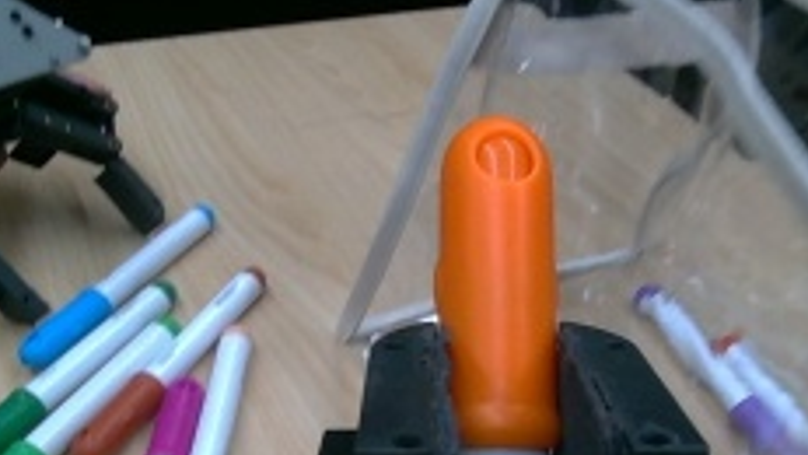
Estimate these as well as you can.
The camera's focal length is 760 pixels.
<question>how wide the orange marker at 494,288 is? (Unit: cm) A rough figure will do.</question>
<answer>about 2 cm</answer>
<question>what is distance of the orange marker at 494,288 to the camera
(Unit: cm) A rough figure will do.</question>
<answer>about 11 cm</answer>
